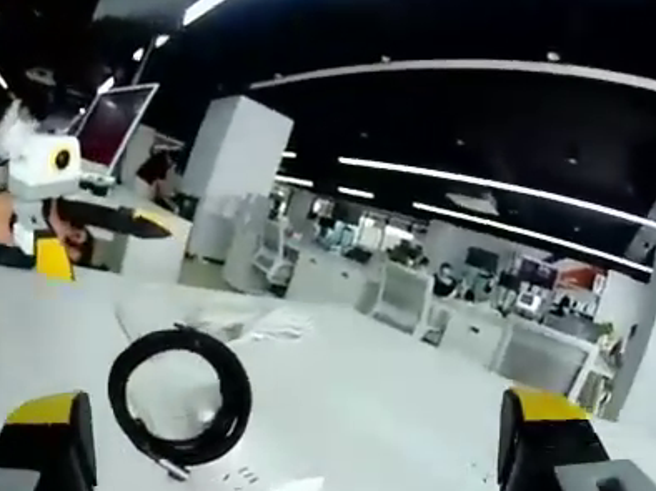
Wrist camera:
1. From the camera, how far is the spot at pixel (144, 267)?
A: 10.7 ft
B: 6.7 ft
B: 6.7 ft
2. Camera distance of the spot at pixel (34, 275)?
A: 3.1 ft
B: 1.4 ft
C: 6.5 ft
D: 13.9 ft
B: 1.4 ft
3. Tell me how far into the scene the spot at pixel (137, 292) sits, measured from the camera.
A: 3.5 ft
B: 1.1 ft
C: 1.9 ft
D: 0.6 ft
C: 1.9 ft
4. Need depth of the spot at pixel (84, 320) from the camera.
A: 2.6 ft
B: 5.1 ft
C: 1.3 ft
C: 1.3 ft
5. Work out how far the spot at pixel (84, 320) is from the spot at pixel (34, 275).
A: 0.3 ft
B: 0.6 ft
B: 0.6 ft
